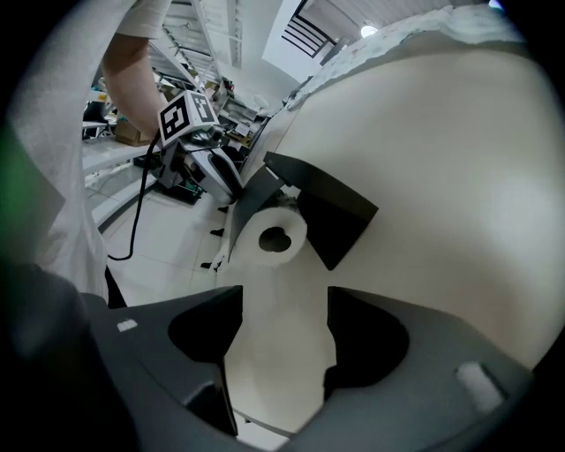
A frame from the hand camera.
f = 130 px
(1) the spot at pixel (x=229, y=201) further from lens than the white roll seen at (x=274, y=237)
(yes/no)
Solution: yes
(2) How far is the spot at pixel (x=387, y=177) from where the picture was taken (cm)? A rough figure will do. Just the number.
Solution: 13
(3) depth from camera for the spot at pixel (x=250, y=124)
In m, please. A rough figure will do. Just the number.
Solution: 2.63
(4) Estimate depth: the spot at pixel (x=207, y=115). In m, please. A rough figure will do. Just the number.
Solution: 0.15
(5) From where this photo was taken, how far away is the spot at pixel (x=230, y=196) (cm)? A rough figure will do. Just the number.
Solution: 20
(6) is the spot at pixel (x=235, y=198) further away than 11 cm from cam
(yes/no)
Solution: yes
